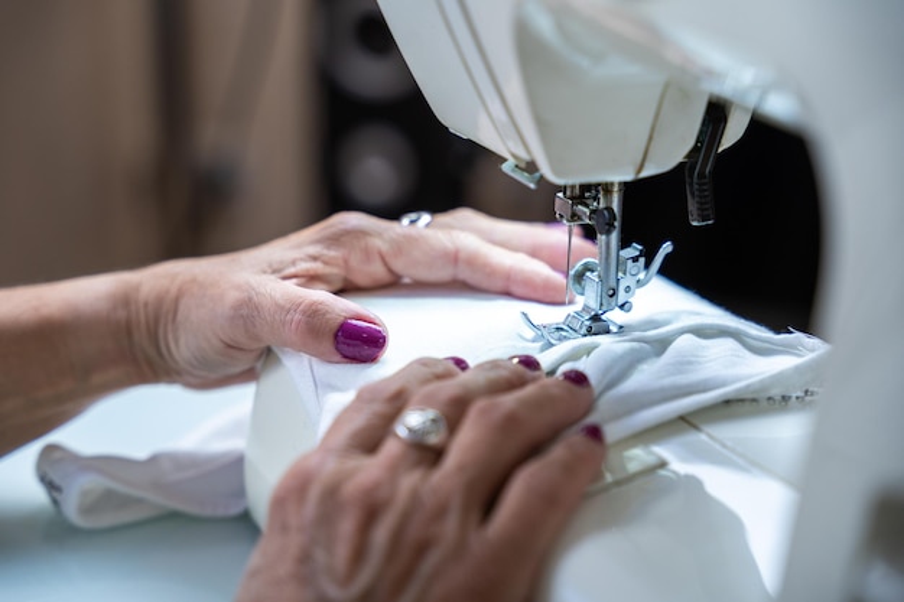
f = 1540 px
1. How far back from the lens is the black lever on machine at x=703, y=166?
508 mm.
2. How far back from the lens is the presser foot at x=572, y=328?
533 mm.
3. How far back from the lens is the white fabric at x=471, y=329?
546 mm.
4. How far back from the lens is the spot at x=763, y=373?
503 mm.
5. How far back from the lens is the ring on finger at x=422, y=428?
454 mm.
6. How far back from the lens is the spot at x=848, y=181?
390 mm.
